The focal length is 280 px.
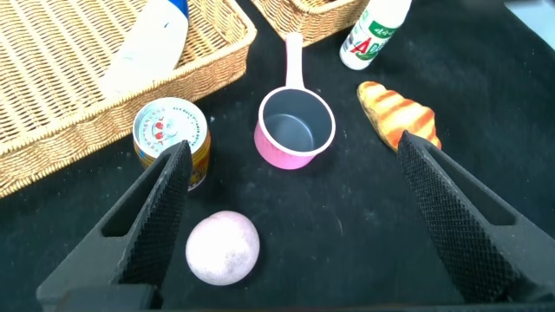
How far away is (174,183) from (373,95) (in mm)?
353

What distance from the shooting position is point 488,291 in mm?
74

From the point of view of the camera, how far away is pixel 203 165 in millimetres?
271

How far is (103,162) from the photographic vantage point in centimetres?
29.6

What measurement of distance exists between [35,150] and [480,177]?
1.788 ft

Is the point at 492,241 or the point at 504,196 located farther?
the point at 504,196

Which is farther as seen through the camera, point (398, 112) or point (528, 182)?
point (528, 182)

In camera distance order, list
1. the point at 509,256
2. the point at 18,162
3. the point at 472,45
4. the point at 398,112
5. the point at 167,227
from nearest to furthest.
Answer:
the point at 509,256 < the point at 167,227 < the point at 18,162 < the point at 398,112 < the point at 472,45

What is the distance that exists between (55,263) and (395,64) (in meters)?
0.518

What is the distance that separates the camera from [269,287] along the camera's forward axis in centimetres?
28.7

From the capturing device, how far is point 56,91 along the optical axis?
0.999 feet

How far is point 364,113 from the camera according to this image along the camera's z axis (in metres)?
0.407

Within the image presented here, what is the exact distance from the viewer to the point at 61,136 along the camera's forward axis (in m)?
0.246

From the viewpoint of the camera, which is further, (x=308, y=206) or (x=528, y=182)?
(x=528, y=182)

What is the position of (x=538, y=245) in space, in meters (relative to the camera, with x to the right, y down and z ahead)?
(0.068, 0.023, 0.071)

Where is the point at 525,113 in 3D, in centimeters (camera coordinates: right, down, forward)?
(45.0, -7.3, 49.3)

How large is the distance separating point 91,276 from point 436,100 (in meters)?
0.511

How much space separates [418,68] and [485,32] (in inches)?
8.96

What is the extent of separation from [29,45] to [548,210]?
733 millimetres

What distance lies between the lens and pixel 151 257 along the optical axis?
0.082 m

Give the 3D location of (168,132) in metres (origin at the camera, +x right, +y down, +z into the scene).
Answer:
(-0.088, -0.019, 0.237)

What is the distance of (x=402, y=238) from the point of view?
0.343m

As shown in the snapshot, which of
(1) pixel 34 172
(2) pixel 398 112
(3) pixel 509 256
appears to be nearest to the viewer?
(3) pixel 509 256
